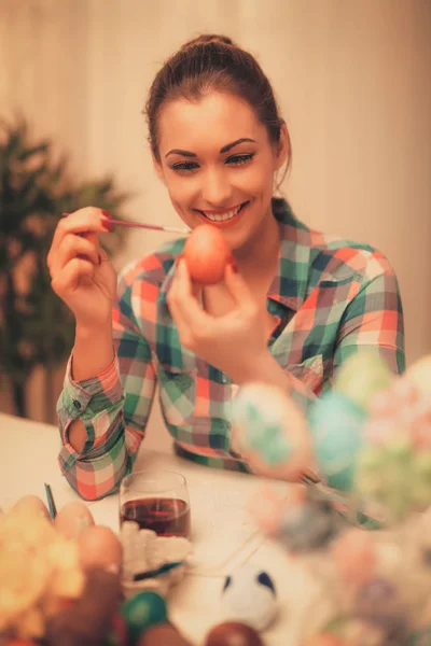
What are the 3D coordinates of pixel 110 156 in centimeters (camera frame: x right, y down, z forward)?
(-43, -69, 274)

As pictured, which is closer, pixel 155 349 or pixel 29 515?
pixel 29 515

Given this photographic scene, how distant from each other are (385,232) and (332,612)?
1.90 m

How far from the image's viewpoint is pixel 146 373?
1.33m

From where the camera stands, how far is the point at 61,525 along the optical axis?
0.77 m

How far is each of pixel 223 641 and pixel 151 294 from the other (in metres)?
0.89

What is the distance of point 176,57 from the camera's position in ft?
4.01

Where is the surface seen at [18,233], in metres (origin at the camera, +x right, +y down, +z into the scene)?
(-0.75, -0.34, 2.53)

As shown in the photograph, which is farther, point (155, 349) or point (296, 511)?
point (155, 349)

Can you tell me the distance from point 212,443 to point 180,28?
1771 mm

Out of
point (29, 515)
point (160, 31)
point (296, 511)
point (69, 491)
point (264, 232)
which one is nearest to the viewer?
point (296, 511)

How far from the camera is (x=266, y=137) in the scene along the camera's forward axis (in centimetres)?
118

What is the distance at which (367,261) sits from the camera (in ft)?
4.15

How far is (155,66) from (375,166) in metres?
0.94

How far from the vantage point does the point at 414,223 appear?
7.42ft

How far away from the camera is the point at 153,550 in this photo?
764 mm

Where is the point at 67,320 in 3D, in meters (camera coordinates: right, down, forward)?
(-0.58, -0.01, 2.60)

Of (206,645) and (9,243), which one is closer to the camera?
(206,645)

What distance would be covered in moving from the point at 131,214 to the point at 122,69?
57 centimetres

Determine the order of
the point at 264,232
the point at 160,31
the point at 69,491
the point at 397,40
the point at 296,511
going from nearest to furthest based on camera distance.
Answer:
1. the point at 296,511
2. the point at 69,491
3. the point at 264,232
4. the point at 397,40
5. the point at 160,31

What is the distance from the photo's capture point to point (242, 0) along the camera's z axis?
2.31 m

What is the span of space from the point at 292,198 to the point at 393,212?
1.17 feet

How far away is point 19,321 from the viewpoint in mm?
2576
